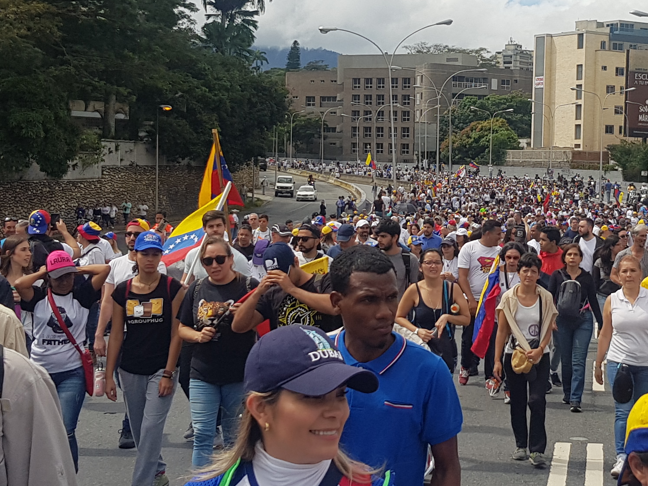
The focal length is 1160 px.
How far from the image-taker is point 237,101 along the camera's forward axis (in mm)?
62455

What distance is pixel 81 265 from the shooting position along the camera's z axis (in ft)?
31.4

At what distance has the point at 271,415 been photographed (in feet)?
8.93

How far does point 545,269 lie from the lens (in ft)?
40.0

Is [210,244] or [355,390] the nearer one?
[355,390]

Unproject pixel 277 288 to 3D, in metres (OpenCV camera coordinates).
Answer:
(-0.25, 0.25, 6.60)

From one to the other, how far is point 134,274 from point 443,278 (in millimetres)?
2963

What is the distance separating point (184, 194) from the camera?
211ft

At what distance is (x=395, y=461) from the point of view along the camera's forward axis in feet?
12.9

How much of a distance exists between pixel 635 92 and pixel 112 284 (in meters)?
63.5

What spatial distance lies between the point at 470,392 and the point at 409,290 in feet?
11.0

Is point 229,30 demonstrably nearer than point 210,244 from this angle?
No

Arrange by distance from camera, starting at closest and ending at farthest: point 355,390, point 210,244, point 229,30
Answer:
point 355,390, point 210,244, point 229,30

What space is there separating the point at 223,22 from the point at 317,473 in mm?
79855

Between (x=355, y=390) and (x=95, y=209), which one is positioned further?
(x=95, y=209)

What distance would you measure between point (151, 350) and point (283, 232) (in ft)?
24.4

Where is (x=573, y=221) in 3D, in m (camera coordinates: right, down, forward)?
(5.39, -0.45, 24.72)

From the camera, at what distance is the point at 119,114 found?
64.0 metres

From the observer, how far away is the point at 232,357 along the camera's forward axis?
7.03 m

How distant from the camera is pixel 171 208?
63153 millimetres

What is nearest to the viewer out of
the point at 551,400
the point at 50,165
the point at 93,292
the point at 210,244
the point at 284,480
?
the point at 284,480

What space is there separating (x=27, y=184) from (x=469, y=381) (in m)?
36.9

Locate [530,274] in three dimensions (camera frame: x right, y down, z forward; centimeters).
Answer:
(168, 26, 930)
